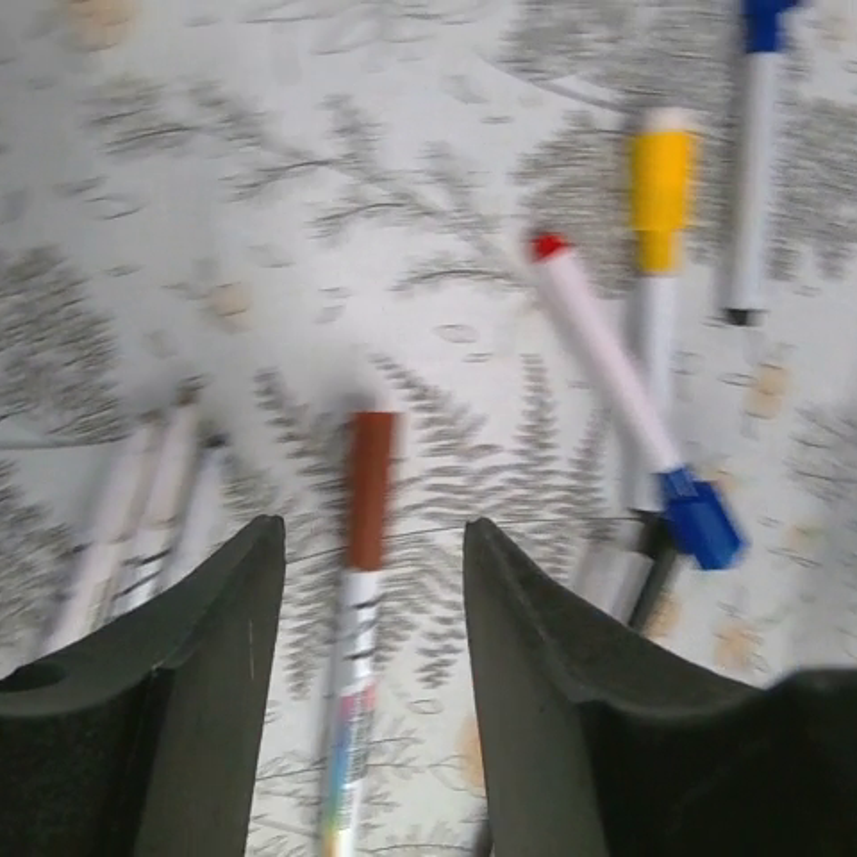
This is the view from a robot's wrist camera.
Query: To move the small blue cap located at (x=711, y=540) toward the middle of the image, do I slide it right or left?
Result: Left
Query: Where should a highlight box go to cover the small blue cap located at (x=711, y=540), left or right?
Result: Right
